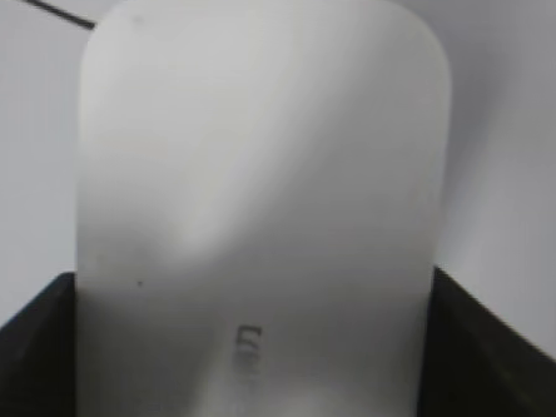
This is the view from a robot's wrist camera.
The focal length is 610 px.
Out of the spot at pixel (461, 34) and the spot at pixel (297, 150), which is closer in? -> spot at pixel (297, 150)
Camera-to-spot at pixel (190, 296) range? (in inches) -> 4
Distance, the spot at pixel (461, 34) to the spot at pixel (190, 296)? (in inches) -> 6
